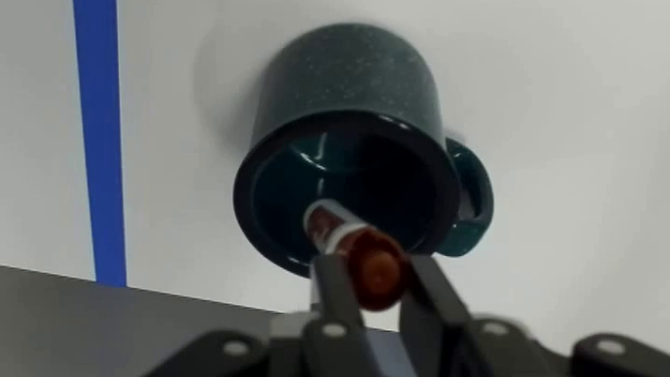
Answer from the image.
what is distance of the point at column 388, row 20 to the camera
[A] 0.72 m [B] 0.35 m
[B] 0.35 m
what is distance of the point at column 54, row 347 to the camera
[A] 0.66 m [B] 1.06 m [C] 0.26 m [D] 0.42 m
[B] 1.06 m
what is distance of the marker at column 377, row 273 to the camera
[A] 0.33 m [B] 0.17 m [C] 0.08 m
[B] 0.17 m
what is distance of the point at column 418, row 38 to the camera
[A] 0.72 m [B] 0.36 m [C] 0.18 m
[B] 0.36 m
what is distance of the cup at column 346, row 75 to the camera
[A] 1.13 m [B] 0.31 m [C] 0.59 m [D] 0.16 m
[B] 0.31 m
